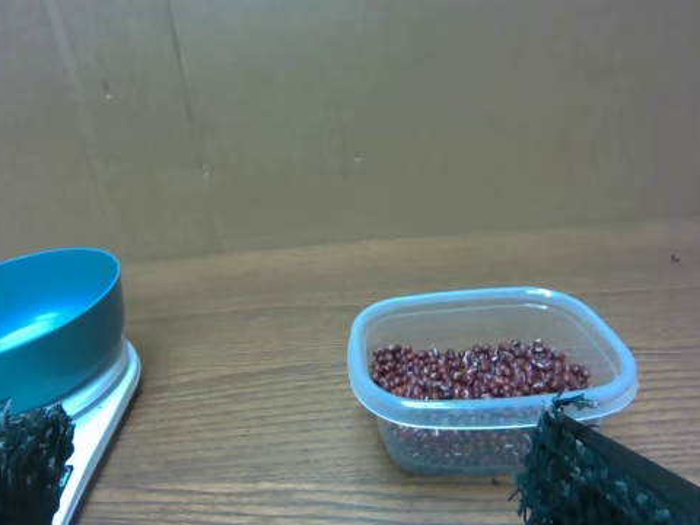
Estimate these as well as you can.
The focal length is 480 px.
Input: Determine whether the bowl at <2, 328> is positioned to the right of the gripper in the frame. Reply YES or NO.
Output: NO
Input: How much more forward travel do the fingers need to be level with the bowl at <2, 328>?
Output: 278 millimeters
